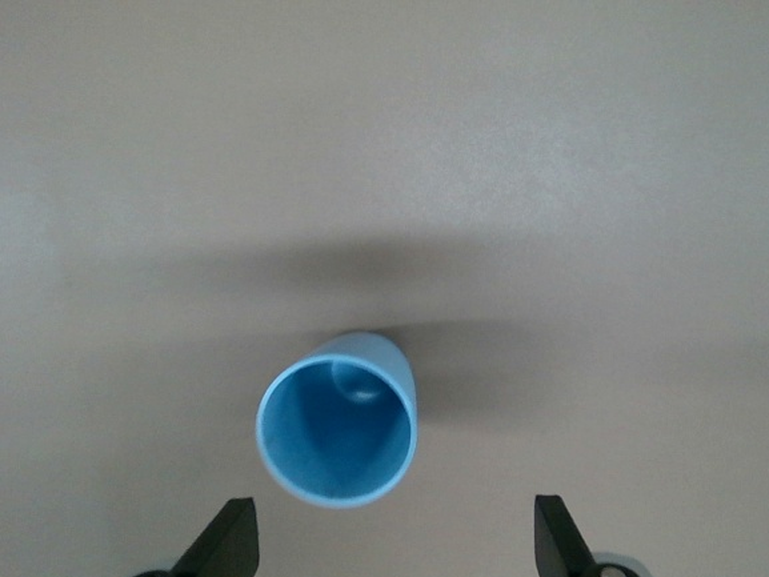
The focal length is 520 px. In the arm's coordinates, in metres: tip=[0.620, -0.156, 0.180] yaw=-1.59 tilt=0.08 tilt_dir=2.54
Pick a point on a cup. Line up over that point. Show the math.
Cup: pixel (339, 413)
Going straight down, the gripper lands at: (414, 410)
Gap right in the image ≈ -0.054 m
Gap up in the image ≈ -0.030 m
Image right, in the arm's axes = (cos(yaw), sin(yaw)) = (cos(-1.59), sin(-1.59)) = (-0.019, -1.000)
Image up, in the arm's axes = (-sin(yaw), cos(yaw)) = (1.000, -0.019)
Move = gap right × image right + gap up × image up = -0.054 × (-0.019, -1.000) + (-0.030) × (1.000, -0.019) = (-0.029, 0.055) m
Goal = tip + move = (0.620, -0.156) + (-0.029, 0.055) = (0.591, -0.101) m
Length of the move = √((-0.029)² + 0.055²) = 0.062 m
Lined up already (within 0.02 m)? 0.062 ≥ 0.02, so no
